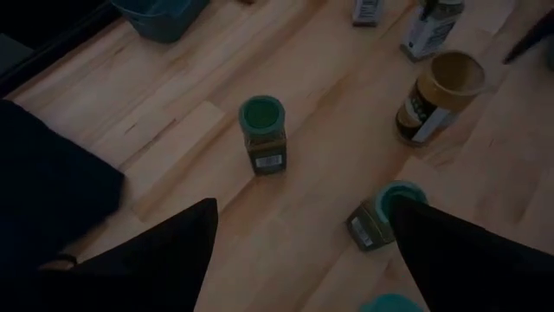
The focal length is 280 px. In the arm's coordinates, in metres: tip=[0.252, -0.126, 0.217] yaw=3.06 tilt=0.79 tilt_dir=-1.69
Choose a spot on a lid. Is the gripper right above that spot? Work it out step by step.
Lid: at (262, 109)
Going straight down, the gripper lands at: (281, 261)
Gap right in the picture ≈ -0.022 m
Gap up in the picture ≈ 0.132 m
Picture right, in the arm's axes = (cos(yaw), sin(yaw)) = (cos(3.06), sin(3.06)) = (-0.997, 0.082)
Picture up, in the arm's axes = (-sin(yaw), cos(yaw)) = (-0.082, -0.997)
Move = gap right × picture right + gap up × picture up = -0.022 × (-0.997, 0.082) + 0.132 × (-0.082, -0.997) = (0.011, -0.133) m
New position = tip + move = (0.252, -0.126) + (0.011, -0.133) = (0.263, -0.259) m
Distance to move = √(0.011² + (-0.133)²) = 0.133 m
Lined up (within 0.02 m)? 0.133 ≥ 0.02, so no
